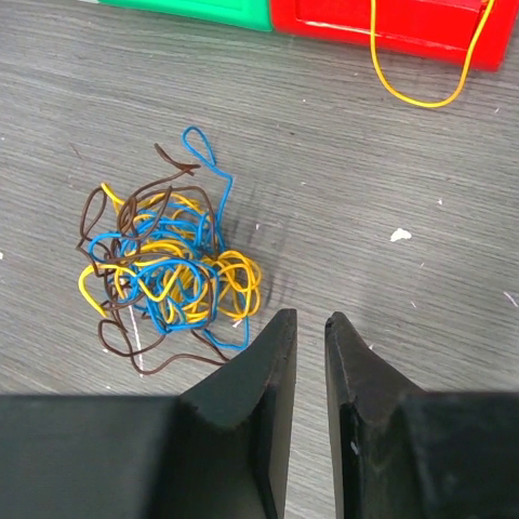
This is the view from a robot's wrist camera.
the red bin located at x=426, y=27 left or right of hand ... right
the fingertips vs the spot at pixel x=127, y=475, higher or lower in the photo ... higher
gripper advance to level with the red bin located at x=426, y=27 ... 14.4 cm
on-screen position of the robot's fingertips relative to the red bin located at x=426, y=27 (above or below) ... below
